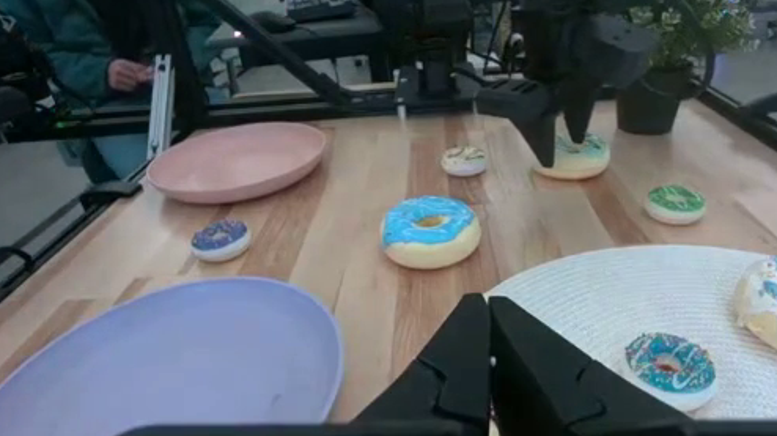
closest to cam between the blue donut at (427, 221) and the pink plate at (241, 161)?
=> blue donut
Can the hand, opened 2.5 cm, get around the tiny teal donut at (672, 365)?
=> No.
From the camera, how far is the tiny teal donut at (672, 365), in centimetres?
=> 28.2
